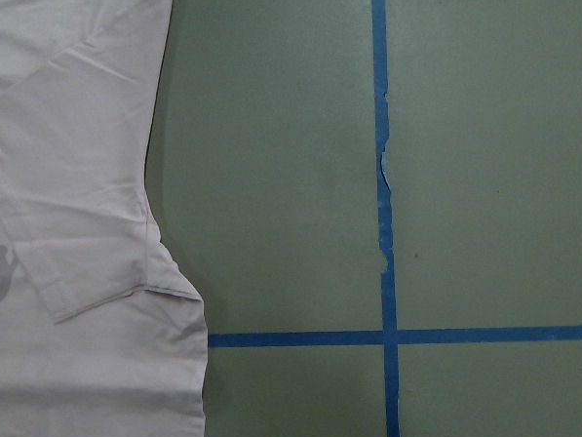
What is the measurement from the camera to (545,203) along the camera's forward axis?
1.045 feet

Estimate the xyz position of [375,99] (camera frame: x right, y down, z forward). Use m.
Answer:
(0.063, -0.088, 0.332)

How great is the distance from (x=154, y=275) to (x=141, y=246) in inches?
0.93

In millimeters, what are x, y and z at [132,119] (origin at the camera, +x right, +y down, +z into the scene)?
(-121, -75, 344)

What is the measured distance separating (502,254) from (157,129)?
26.9cm

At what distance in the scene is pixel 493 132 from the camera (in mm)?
324

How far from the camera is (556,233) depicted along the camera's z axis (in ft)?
1.04

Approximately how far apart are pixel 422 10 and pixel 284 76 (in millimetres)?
114

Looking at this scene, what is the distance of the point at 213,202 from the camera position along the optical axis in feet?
1.10

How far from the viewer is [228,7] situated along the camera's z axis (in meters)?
0.34

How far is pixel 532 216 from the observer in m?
0.32

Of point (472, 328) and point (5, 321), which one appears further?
point (5, 321)

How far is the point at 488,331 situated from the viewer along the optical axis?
31.6 cm

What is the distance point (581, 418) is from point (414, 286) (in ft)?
0.47

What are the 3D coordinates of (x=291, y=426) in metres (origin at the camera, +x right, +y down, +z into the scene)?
(0.000, 0.148, 0.321)

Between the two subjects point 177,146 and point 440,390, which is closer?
point 440,390

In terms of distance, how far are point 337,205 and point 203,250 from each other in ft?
0.34

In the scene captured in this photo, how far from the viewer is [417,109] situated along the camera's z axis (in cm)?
32.9

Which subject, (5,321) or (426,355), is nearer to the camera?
(426,355)

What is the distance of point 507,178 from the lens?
32.1 centimetres

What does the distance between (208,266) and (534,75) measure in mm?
276
